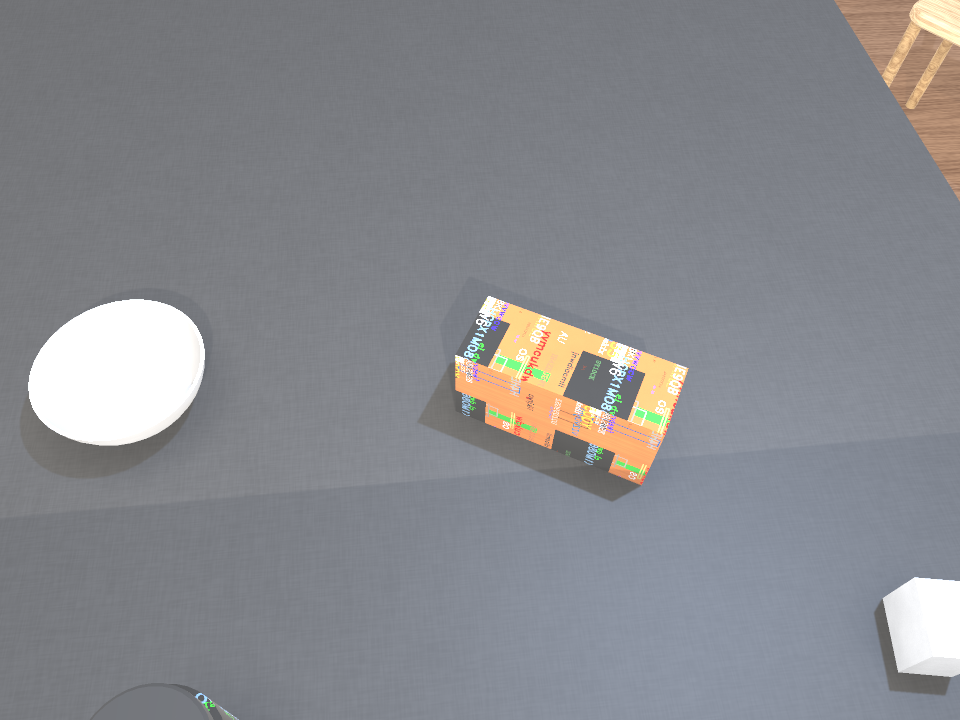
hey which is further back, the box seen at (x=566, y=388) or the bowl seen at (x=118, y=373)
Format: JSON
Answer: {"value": "bowl"}
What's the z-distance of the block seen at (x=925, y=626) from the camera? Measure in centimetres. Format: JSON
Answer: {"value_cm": 52.2}
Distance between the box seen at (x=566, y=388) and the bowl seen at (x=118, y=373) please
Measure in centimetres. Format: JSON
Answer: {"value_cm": 39.0}
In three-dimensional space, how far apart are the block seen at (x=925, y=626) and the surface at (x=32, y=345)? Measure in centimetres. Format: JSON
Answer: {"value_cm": 74.5}
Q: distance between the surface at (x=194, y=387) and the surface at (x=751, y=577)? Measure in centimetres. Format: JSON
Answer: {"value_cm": 45.6}
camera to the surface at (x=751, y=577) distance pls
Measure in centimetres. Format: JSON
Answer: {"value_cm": 58.8}
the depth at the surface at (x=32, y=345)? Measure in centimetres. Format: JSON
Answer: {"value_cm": 69.0}
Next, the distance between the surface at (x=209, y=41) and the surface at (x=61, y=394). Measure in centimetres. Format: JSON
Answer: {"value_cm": 51.6}
